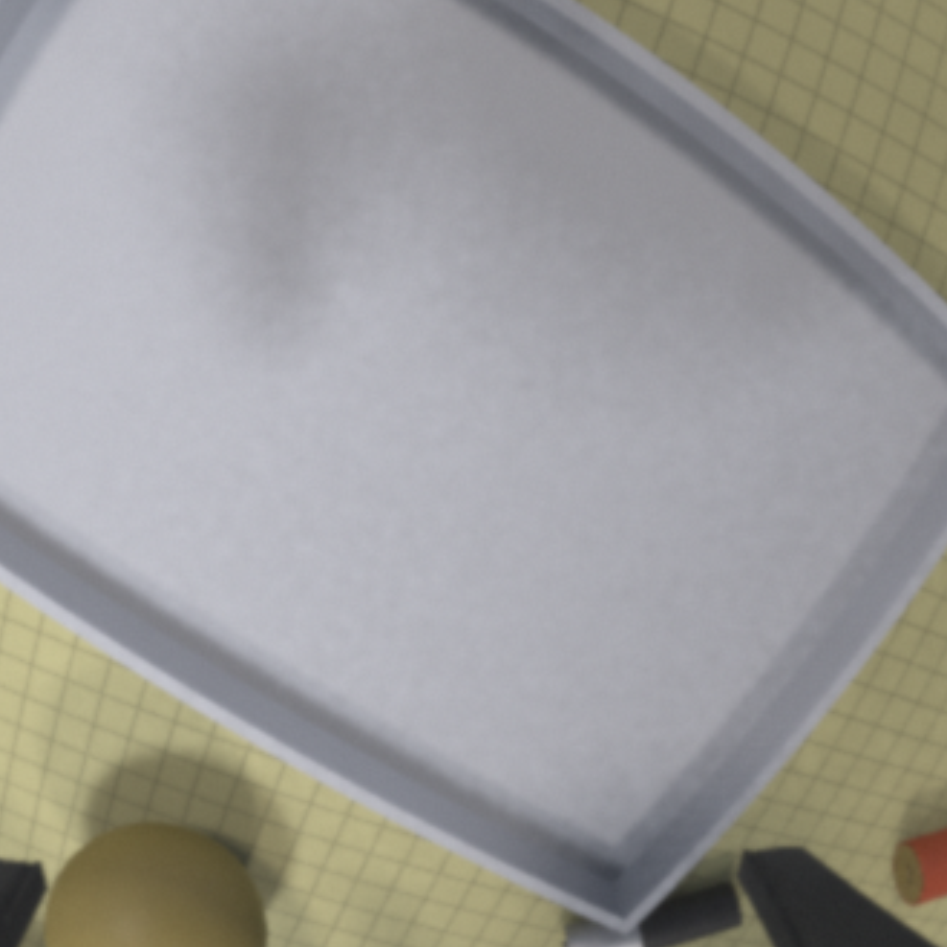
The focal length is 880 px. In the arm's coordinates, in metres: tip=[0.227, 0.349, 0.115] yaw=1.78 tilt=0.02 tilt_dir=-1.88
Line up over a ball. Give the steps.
Ball: pixel (156, 931)
Going straight down, the gripper lands at: (395, 559)
Offset right in the picture ~ -0.053 m
Offset up in the picture ~ -0.073 m
Picture right, in the arm's axes = (cos(yaw), sin(yaw)) = (cos(1.78), sin(1.78)) = (-0.208, 0.978)
Picture up, in the arm's axes = (-sin(yaw), cos(yaw)) = (-0.978, -0.208)
Move = offset right * picture right + offset up * picture up = -0.053 * (-0.208, 0.978) + (-0.073) * (-0.978, -0.208) = (0.082, -0.037) m
Target = tip + move = (0.227, 0.349) + (0.082, -0.037) = (0.309, 0.312) m
Length of the move = sqrt(0.082**2 + (-0.037)**2) = 0.090 m
Lined up before the move (within 0.02 m)? 0.090 >= 0.02, so no
